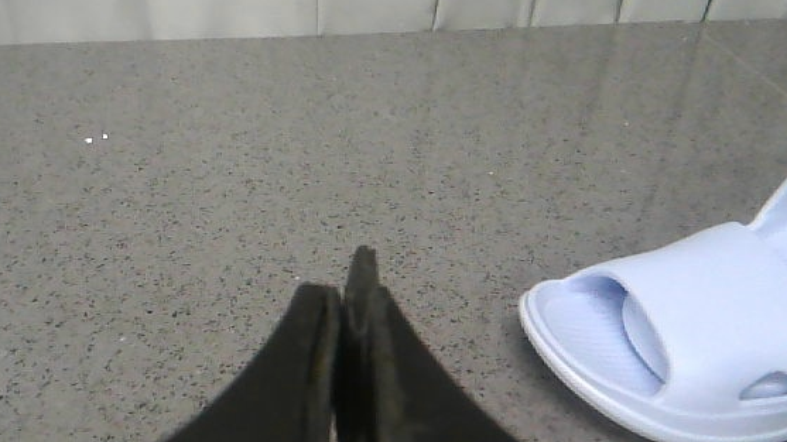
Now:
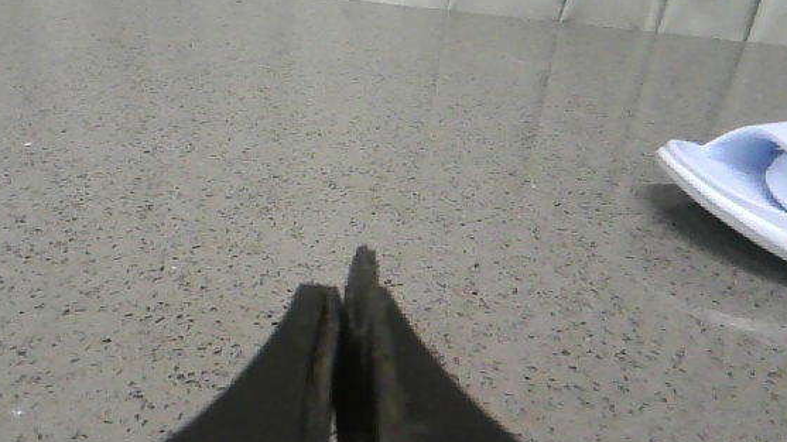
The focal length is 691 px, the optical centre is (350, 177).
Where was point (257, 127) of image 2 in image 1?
[120, 313]
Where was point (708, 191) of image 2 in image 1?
[568, 371]
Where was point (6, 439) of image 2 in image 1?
out of view
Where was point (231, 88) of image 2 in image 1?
[88, 244]
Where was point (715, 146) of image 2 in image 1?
[576, 281]
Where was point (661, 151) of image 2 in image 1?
[524, 311]
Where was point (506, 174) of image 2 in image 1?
hidden
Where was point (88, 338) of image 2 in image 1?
out of view
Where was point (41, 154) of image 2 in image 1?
out of view
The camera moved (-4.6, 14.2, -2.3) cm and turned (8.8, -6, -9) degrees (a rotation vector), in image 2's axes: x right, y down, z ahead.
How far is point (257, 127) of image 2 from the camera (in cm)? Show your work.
In image 1: (120, 313)
Lens distortion: small
With the camera's turn undone = (120, 313) rotated by (-8.8, 6, 9) degrees = (164, 388)
Shift in y = 388 − 127 = 261 px
Pixels from centre = 388 − 177 = 211 px
Depth = (focal length × move down − pixels from centre × move ahead) ÷ shift = (691 × 14.2 − 211 × (-2.3)) ÷ 261 = (9812.2 − (-485.3)) ÷ 261 = 10297.5 ÷ 261 = 39.5 cm
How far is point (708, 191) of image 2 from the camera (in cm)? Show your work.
In image 1: (568, 371)
Lens distortion: small
With the camera's turn undone = (568, 371) rotated by (-8.8, 6, 9) degrees = (621, 544)
Shift in y = 544 − 191 = 353 px
Pixels from centre = 544 − 177 = 367 px
Depth = (focal length × move down − pixels from centre × move ahead) ÷ shift = (691 × 14.2 − 367 × (-2.3)) ÷ 353 = (9812.2 − (-844.1)) ÷ 353 = 10656.3 ÷ 353 = 30.2 cm
